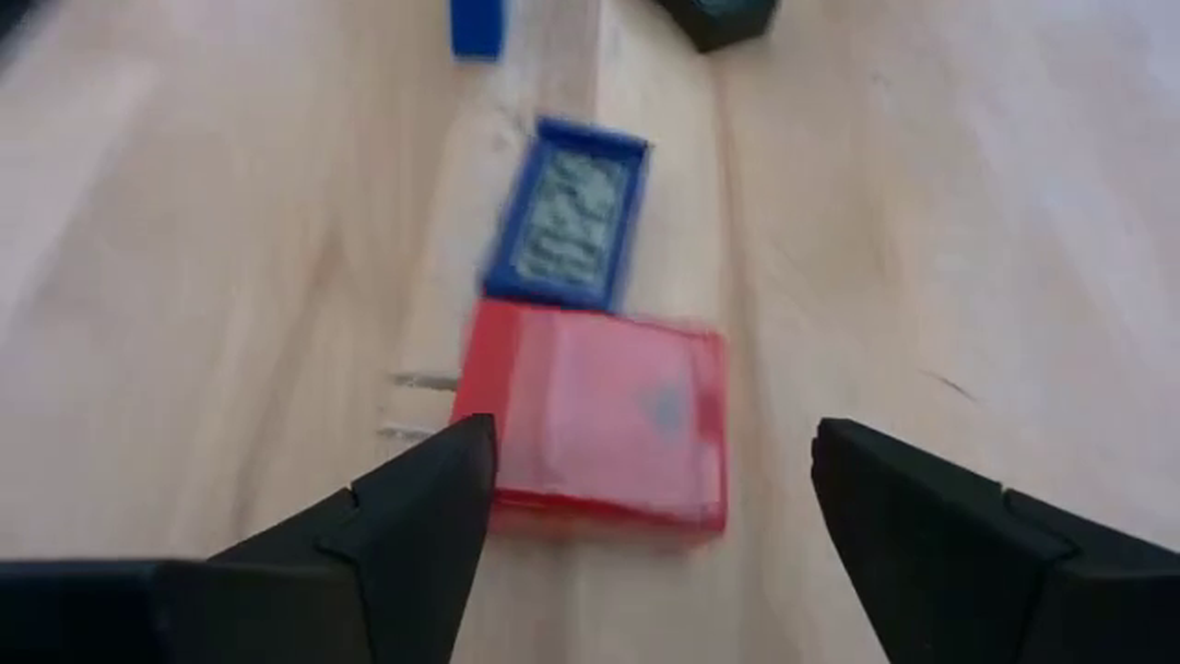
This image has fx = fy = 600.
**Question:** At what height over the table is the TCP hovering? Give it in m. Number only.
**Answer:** 0.029

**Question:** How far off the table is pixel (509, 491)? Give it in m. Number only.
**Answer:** 0.024

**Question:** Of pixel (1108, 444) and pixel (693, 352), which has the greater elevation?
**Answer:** pixel (693, 352)

